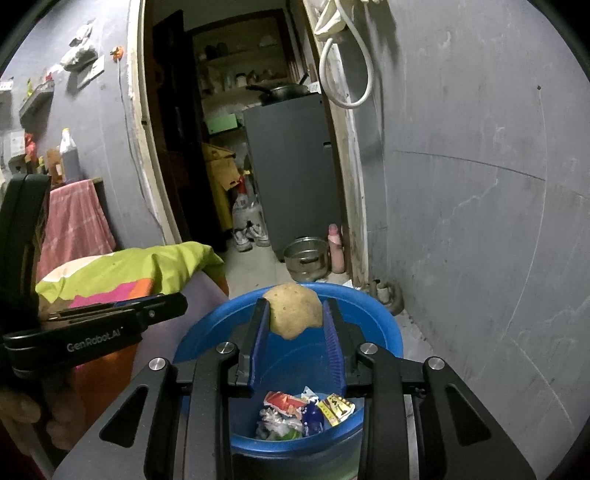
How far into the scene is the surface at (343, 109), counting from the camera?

0.651m

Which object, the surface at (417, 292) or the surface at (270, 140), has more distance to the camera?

the surface at (270, 140)

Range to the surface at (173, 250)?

0.300m

